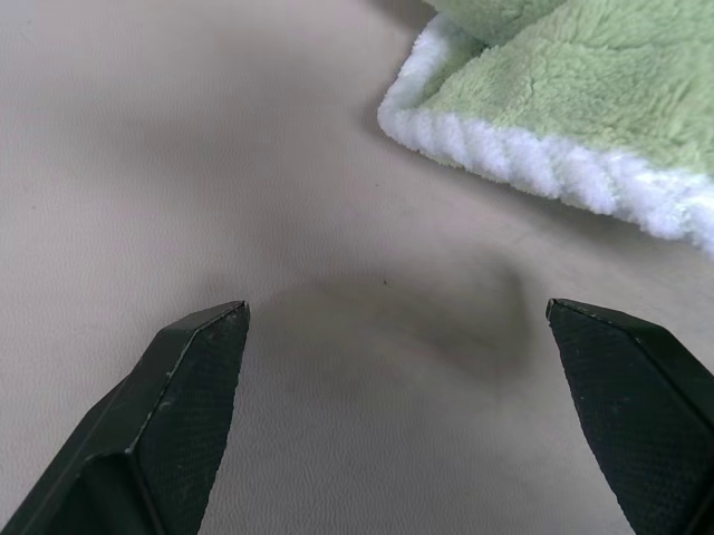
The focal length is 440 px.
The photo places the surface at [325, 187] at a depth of 0.13 m.
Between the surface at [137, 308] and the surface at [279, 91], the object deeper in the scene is the surface at [279, 91].
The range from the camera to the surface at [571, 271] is 0.12 m.
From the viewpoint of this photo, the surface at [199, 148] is 0.13 m away.
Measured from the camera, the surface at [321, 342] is 0.11 m away.
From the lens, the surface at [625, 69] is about 0.08 m away.
